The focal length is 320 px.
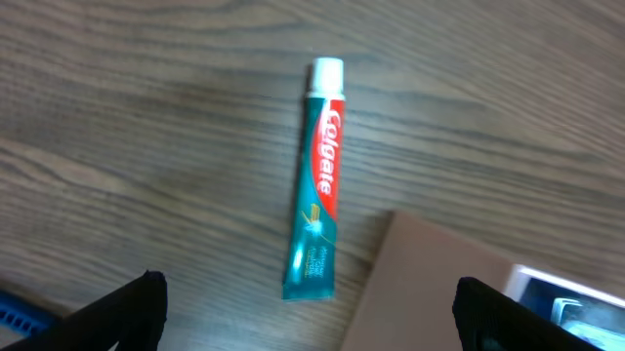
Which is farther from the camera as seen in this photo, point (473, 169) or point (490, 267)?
point (473, 169)

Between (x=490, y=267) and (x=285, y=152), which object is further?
(x=285, y=152)

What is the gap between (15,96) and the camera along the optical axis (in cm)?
16.5

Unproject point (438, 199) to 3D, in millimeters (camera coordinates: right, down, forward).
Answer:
(85, 15, 214)

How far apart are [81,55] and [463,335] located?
21.7 cm

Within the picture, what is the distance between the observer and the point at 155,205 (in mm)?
183

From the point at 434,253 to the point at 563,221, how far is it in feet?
0.486

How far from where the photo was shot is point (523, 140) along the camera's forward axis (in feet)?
0.725

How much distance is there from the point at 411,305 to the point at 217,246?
11.4cm

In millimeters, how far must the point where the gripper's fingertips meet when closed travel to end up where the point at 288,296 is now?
108

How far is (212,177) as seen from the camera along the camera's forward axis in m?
0.187

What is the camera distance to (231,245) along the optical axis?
192mm

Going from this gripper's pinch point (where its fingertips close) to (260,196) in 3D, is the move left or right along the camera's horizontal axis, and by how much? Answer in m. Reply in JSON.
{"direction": "left", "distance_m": 0.031}

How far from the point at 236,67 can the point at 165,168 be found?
71 millimetres

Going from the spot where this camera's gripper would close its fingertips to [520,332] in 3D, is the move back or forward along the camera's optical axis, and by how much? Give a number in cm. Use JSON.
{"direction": "back", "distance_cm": 2.8}

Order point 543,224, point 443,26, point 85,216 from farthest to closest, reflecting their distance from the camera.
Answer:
point 543,224 → point 443,26 → point 85,216

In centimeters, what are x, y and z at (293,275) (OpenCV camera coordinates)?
(-1.2, 6.0, 19.2)

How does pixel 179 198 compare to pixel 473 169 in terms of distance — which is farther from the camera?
pixel 473 169

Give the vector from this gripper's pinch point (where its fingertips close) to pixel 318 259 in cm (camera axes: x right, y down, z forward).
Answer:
(0.4, 1.6, 9.6)

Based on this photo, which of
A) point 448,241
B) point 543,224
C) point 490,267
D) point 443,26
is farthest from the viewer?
point 543,224

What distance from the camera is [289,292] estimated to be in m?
0.194

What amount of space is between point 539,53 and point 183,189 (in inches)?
9.93

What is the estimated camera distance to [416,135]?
20.7 cm

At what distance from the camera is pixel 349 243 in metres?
0.205

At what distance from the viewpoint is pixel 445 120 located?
0.686 ft

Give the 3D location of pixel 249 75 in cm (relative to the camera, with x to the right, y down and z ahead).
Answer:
(-3.7, -5.9, 18.5)

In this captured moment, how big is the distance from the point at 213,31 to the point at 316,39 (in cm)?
6.0
